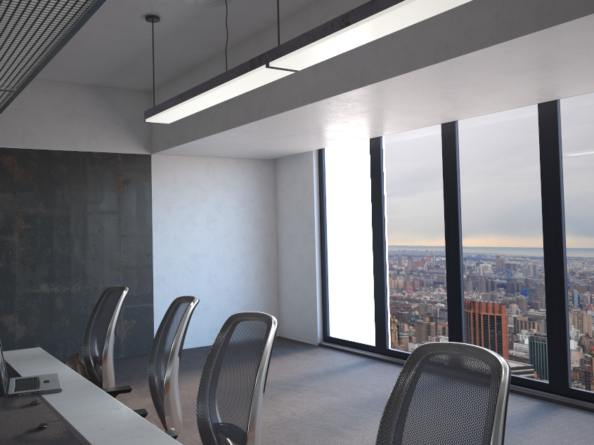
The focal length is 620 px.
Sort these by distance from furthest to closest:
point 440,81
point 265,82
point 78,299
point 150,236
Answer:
point 150,236 → point 78,299 → point 440,81 → point 265,82

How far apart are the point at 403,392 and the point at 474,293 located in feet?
14.5

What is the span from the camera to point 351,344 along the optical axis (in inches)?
305

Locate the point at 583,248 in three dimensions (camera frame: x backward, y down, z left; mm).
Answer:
(-5158, 218, -2378)

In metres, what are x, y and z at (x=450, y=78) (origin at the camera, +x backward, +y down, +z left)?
(-4.28, -0.99, -1.06)

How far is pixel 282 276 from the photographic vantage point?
29.3 feet

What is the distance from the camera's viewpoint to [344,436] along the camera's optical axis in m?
4.62

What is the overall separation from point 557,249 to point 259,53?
3159 millimetres

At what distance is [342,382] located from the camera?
6199mm

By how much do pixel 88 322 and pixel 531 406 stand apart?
11.8 feet

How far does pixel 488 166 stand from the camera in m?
5.96

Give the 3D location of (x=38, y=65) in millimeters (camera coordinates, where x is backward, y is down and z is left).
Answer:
(-2804, -709, 1167)

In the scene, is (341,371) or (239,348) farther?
(341,371)

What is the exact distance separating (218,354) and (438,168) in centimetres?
431

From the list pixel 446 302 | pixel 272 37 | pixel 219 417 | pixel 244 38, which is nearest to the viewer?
pixel 219 417

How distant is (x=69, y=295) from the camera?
7.43 meters

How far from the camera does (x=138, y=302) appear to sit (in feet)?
25.9

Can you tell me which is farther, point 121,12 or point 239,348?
point 121,12

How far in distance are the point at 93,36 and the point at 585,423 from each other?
5277 millimetres

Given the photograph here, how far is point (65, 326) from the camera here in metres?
7.40

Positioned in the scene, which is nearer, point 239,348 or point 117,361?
point 239,348

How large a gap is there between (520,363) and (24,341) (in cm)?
534

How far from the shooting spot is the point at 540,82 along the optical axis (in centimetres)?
445
